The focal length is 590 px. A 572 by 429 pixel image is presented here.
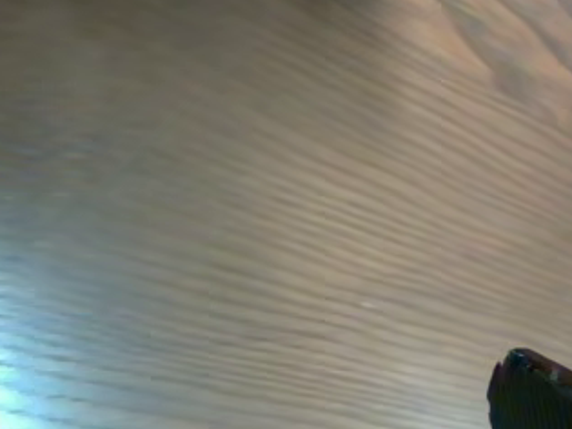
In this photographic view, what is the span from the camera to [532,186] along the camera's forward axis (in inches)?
9.16

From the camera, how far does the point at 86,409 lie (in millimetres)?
164

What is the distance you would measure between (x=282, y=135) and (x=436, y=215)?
0.231 feet

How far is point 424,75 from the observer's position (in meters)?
0.191

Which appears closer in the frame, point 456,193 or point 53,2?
point 53,2

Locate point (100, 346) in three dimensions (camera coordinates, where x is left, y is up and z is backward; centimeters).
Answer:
(5.1, -3.6, -16.0)

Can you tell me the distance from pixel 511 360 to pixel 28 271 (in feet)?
0.361

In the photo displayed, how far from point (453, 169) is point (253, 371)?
95mm

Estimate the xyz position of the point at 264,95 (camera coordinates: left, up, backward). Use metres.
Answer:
(0.006, 0.033, -0.164)

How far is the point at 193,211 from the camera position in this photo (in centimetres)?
16.3

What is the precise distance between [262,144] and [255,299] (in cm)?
4.8

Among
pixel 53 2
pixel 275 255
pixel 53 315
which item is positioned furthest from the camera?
pixel 275 255

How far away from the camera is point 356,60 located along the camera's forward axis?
176mm

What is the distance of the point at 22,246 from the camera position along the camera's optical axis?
14.1 centimetres

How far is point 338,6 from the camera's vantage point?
16.8 centimetres

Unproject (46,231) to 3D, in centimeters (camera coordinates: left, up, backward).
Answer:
(6.0, -0.4, -14.3)

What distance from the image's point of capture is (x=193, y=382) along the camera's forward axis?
0.180 metres

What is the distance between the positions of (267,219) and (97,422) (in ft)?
0.250

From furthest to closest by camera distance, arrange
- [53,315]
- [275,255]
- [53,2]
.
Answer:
1. [275,255]
2. [53,315]
3. [53,2]

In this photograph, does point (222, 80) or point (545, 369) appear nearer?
point (545, 369)

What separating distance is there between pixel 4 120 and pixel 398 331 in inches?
5.92

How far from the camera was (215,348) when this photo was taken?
180mm

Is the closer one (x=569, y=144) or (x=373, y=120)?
(x=373, y=120)
